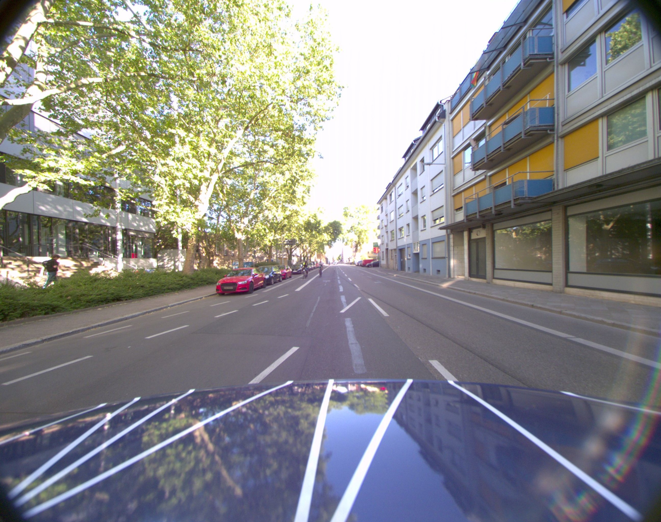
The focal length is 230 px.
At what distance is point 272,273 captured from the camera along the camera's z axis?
57.8 feet

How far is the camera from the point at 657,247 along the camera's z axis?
47.7ft

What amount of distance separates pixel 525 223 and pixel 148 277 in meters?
18.7

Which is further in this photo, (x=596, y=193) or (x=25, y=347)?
(x=596, y=193)

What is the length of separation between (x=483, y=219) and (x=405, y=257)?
60.6 feet

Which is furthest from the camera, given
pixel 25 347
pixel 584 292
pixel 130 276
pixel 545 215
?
pixel 130 276

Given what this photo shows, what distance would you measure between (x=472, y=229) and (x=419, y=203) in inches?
377

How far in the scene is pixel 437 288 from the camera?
1363cm

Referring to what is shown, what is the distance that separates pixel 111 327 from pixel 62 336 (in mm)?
1024

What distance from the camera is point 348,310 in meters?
7.92

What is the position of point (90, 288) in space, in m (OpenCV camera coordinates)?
(-9.57, 0.97, 9.20)

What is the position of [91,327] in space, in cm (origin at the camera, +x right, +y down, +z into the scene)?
(-689, 182, 664)

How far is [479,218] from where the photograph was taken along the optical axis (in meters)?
11.5

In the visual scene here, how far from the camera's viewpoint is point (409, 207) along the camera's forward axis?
27178 mm

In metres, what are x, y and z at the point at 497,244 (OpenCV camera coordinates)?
(9.10, -1.06, 12.76)

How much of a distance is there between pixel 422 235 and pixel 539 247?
10.6 m

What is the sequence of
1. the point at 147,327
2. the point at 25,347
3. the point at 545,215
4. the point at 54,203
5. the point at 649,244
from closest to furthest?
the point at 25,347 → the point at 147,327 → the point at 545,215 → the point at 649,244 → the point at 54,203

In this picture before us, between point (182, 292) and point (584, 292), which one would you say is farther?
point (182, 292)

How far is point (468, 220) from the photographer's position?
497 inches

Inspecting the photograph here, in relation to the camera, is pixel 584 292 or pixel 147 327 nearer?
pixel 147 327

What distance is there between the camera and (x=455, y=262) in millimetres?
16865

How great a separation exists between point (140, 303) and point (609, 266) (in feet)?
77.9

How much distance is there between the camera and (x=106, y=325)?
272 inches
